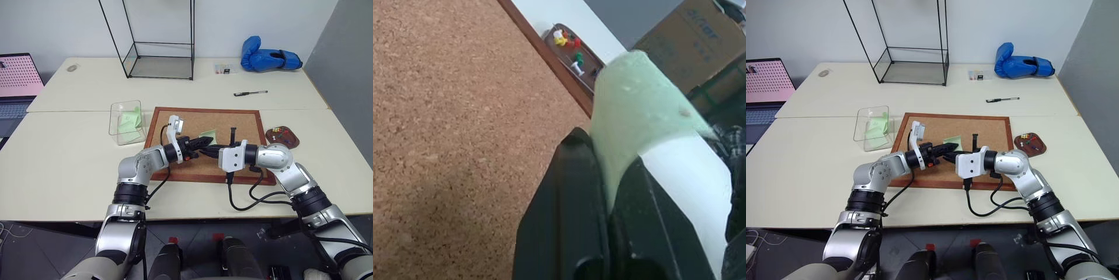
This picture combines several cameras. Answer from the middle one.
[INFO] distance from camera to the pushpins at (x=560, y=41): 34.1 centimetres
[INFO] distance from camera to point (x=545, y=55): 29.2 centimetres
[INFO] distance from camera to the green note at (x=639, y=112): 8.2 centimetres
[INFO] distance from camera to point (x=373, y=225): 11.4 centimetres
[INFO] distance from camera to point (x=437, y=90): 17.2 centimetres
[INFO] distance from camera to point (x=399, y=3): 19.1 centimetres
